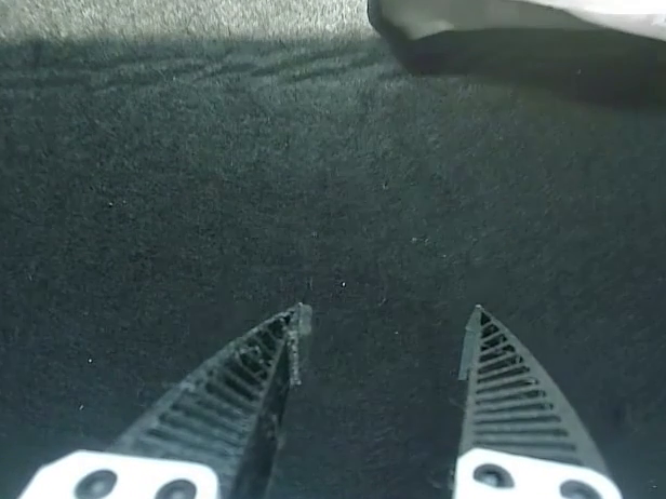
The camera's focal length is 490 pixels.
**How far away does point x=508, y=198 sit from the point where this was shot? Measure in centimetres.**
23.0 cm or so.

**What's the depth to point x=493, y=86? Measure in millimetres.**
Approximately 224 mm.

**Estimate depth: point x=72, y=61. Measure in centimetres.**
The depth is 21.4 cm.

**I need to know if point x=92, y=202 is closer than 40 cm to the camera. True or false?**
True

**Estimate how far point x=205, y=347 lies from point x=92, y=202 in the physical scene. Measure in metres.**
roughly 0.083 m

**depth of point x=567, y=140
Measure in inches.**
Estimated at 9.0 in.

